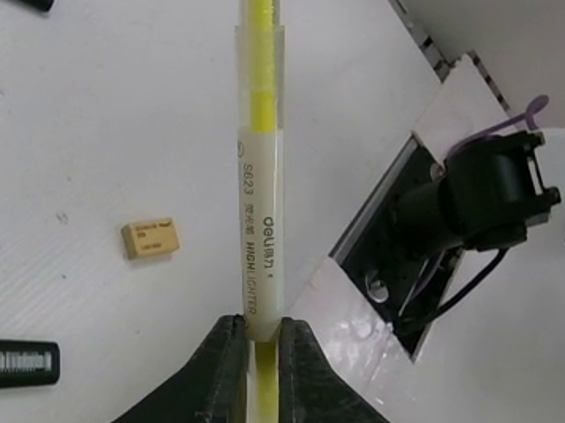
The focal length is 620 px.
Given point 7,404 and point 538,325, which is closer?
point 7,404

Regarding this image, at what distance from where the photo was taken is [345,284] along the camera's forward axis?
1.694ft

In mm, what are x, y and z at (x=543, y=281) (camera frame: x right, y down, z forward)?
(319, 85, 745)

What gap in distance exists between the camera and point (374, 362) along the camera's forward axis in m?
0.51

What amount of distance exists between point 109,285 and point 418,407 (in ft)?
0.98

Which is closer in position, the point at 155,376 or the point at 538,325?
the point at 155,376

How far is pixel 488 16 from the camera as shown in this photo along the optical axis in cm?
74.5

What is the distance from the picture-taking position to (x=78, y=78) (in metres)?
0.42

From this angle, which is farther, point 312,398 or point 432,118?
point 432,118

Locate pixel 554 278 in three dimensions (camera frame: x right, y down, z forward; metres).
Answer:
(0.342, 0.084, 0.766)

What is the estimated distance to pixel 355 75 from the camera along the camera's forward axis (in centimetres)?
62.0

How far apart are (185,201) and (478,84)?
477 millimetres

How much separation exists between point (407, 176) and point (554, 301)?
0.946ft

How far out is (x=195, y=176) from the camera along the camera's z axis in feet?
1.49

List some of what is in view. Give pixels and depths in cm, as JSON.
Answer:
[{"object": "thin yellow pen", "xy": [258, 111], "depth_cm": 12.8}]

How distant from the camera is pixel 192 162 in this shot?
0.46 meters

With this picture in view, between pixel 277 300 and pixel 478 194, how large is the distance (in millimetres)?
375

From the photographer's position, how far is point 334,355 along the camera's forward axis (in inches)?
19.06
